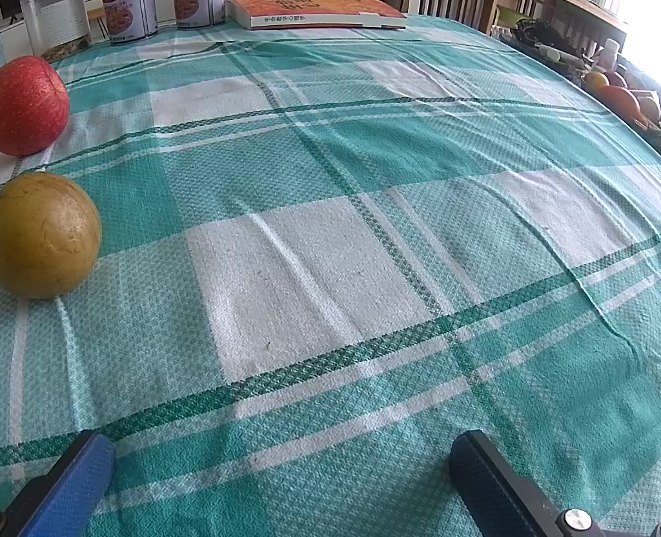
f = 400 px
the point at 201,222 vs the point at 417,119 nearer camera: point at 201,222
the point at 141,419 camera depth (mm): 103
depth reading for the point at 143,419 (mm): 103
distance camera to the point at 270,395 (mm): 114
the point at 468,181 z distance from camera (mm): 209
